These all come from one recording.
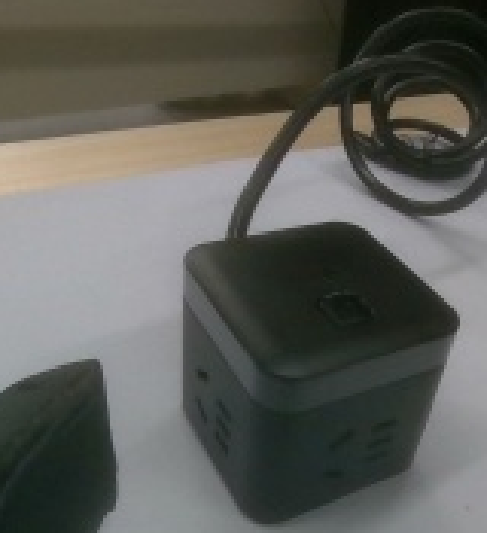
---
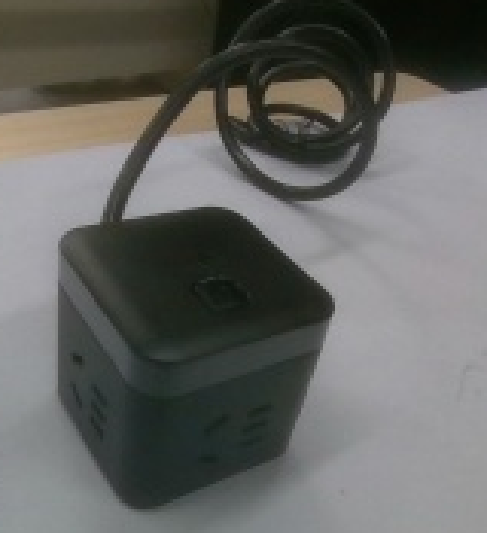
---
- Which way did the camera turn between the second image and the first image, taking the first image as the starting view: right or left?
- right
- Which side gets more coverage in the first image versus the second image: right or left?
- left
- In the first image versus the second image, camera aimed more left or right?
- left
